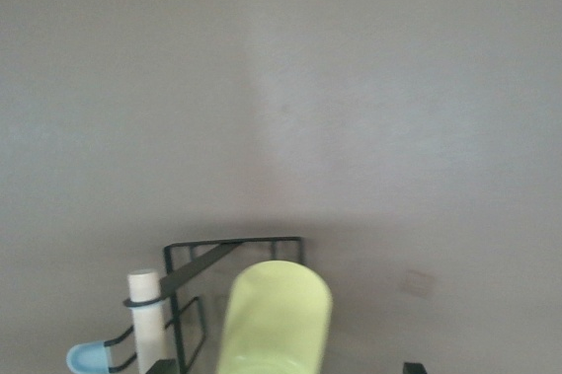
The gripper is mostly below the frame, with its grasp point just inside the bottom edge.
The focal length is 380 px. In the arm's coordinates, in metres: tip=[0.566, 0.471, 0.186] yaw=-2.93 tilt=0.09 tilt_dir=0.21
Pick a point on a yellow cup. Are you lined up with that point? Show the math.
Yellow cup: at (280, 303)
Spot straight below the gripper: (313, 302)
Gap right in the picture ~ -0.021 m
Gap up in the picture ~ 0.002 m
Picture right, in the arm's axes = (cos(yaw), sin(yaw)) = (cos(-2.93), sin(-2.93)) = (-0.978, -0.210)
Picture up, in the arm's axes = (-sin(yaw), cos(yaw)) = (0.210, -0.978)
Move = gap right * picture right + gap up * picture up = -0.021 * (-0.978, -0.210) + 0.002 * (0.210, -0.978) = (0.021, 0.002) m
New position = tip + move = (0.566, 0.471) + (0.021, 0.002) = (0.587, 0.473) m
Distance to move = sqrt(0.021**2 + 0.002**2) = 0.021 m
Lined up (within 0.02 m)? 0.021 >= 0.02, so no
